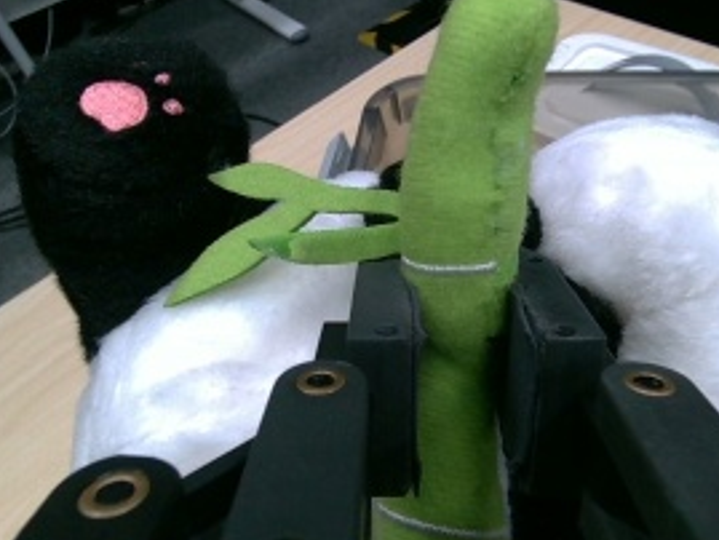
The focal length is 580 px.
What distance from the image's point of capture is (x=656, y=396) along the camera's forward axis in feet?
0.209

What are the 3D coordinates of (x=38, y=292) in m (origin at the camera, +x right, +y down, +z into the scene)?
(-0.255, 0.018, 0.482)

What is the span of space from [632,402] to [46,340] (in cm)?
46.6

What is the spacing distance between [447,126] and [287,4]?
2280mm

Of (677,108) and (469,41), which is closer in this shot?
(469,41)

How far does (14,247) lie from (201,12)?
1.171 metres

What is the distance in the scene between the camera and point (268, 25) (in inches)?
79.09

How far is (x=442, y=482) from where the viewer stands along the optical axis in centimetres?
9.0

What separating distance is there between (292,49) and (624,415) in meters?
2.015

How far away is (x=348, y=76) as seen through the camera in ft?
5.814

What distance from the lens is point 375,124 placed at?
1.133ft

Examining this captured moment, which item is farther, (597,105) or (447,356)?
(597,105)

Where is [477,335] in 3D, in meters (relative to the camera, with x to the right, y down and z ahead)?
(0.018, 0.010, 0.086)

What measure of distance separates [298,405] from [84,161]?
5.7cm

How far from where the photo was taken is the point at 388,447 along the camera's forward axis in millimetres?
76

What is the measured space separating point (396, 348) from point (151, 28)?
2.388 meters

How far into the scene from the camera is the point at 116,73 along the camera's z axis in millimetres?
102

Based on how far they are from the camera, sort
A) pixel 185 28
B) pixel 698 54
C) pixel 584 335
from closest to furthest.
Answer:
pixel 584 335 → pixel 698 54 → pixel 185 28

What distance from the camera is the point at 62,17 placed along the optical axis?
6.900 ft

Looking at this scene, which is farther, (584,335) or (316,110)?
(316,110)

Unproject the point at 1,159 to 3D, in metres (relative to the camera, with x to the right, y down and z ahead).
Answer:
(-1.029, -0.321, 1.740)

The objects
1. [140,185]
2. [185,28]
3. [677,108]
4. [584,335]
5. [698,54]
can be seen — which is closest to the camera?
[584,335]

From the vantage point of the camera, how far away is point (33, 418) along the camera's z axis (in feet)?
1.331
